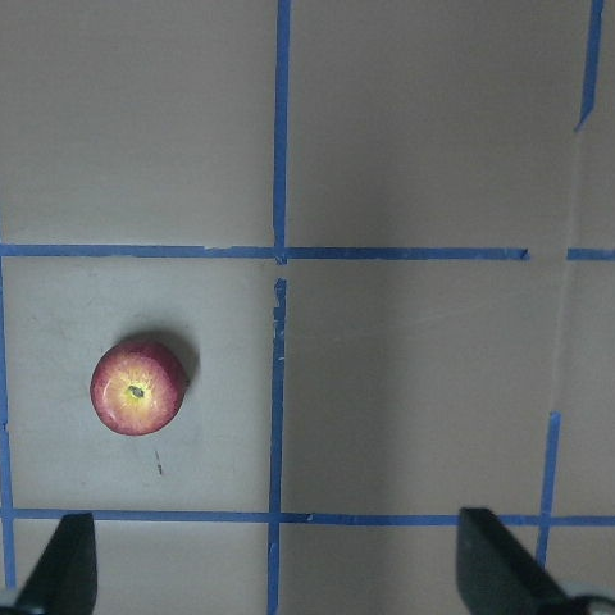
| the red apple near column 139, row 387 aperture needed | 7.7 cm |
